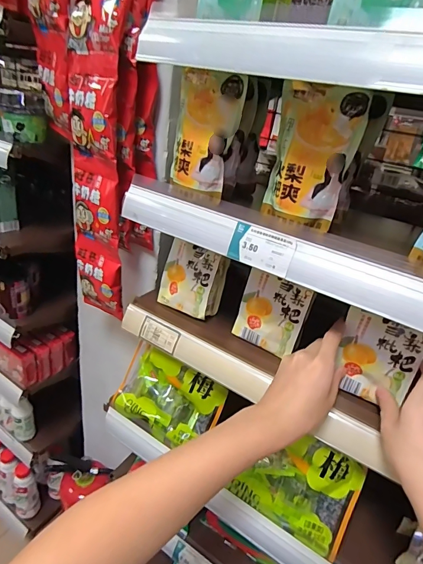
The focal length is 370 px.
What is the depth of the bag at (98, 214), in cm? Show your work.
Edge pixels: (76, 167), (116, 252)
Physical size ≈ 14.7 cm
Size in pixels = √((116 - 76)² + (252 - 167)²) = 94 px
Distance = focal length · physical size / size in pixels = 370 · 14.7 / 94 = 57.9 cm
